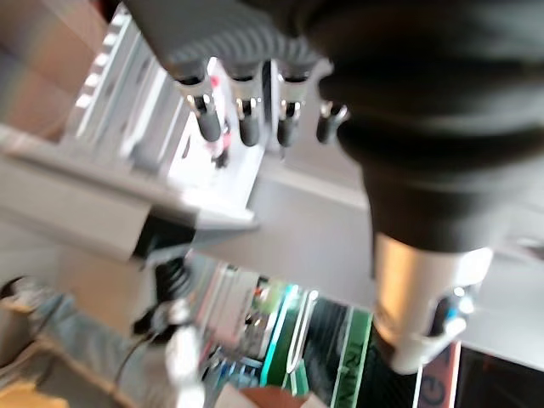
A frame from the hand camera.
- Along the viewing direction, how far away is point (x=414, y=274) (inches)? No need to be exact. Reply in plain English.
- From where the picture was taken, point (x=414, y=274) is about 3 in away.
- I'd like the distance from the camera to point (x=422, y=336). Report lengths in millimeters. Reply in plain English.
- Measured from the camera, point (x=422, y=336) is 81 mm away.
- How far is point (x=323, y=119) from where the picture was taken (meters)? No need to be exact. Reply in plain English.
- Relative to the camera, point (x=323, y=119) sits at a depth of 0.16 m.
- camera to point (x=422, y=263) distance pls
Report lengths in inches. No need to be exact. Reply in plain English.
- From the lens, point (x=422, y=263) is about 3 in away.
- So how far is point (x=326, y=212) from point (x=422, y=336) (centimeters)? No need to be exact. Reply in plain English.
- The 3D distance between point (x=326, y=212) and point (x=422, y=336) comes to 80 cm.
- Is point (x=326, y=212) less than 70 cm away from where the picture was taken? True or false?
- False
